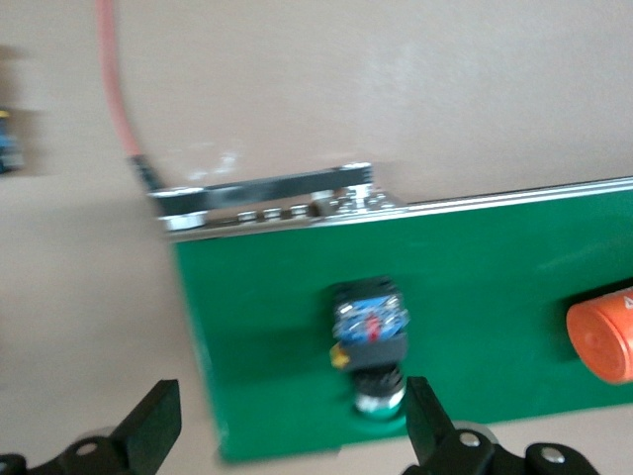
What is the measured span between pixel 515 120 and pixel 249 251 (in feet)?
0.683

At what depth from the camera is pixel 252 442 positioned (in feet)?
0.795

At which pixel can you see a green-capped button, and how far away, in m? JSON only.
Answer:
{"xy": [371, 341], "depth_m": 0.215}

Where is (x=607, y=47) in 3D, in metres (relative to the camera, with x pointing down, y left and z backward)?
(-0.134, -0.198, -0.261)

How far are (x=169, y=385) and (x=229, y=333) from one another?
0.271 feet

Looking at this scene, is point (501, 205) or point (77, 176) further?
point (77, 176)

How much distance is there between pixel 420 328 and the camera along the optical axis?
0.231m

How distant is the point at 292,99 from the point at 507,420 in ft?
0.837

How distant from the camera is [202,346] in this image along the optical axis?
0.226 metres

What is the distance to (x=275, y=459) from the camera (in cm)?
24.7

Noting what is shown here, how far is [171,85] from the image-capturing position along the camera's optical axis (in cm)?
24.6

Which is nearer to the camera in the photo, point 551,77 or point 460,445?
point 460,445

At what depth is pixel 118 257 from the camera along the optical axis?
0.897 ft

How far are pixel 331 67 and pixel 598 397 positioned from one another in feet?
0.920

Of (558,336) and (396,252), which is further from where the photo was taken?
(558,336)

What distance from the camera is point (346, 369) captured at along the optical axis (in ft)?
0.737

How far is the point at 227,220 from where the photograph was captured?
214mm

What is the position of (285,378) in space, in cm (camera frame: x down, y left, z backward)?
(8.3, 2.1, -23.3)
